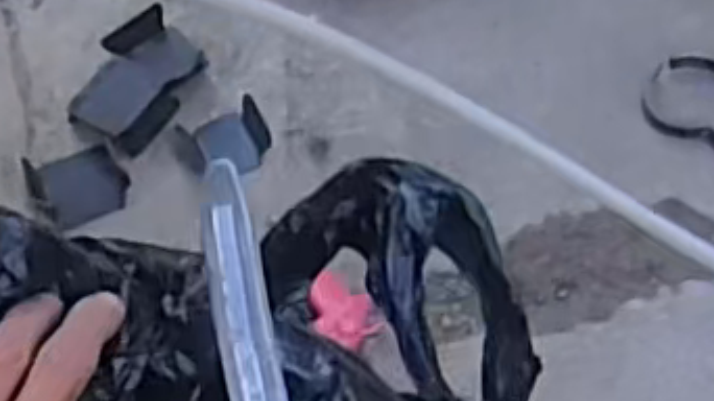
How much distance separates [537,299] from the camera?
3.175ft

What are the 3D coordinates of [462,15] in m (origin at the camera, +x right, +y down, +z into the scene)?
(0.100, -0.175, 1.136)

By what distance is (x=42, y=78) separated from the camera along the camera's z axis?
1138 millimetres

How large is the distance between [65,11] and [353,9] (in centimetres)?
27.3

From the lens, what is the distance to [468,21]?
1.131 m

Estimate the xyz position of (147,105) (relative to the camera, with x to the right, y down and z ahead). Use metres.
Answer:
(-0.181, -0.083, 1.072)

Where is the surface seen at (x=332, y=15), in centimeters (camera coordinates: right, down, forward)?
(-2.2, -17.6, 115.8)

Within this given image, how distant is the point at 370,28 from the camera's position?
44.88 inches

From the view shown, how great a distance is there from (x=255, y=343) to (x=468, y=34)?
77.2 cm

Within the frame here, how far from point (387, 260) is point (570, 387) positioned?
1.325 feet

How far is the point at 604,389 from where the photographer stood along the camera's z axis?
0.922m

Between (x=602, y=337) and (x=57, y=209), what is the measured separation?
0.470 m

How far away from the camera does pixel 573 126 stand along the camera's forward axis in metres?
1.073

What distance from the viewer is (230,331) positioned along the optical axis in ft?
1.290

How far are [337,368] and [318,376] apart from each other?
1.1 centimetres

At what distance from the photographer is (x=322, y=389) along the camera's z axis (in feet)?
1.667

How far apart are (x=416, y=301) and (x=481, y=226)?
1.89 inches

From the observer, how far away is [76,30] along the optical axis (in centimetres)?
116.1

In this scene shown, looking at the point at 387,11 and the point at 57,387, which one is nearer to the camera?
the point at 57,387
